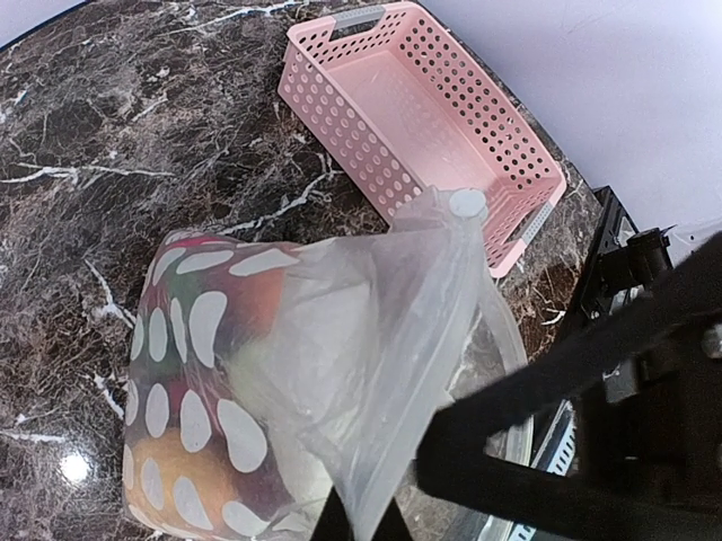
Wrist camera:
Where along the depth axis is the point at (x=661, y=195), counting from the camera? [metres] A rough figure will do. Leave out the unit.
0.56
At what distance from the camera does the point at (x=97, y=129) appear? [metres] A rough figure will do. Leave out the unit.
0.29
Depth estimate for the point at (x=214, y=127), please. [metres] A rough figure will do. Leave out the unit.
0.34
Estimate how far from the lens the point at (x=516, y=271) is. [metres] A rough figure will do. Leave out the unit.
0.44
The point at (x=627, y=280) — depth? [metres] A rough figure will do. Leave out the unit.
0.46
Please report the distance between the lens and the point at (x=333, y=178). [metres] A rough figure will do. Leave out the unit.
0.37
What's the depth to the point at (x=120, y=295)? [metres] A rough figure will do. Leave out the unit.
0.27
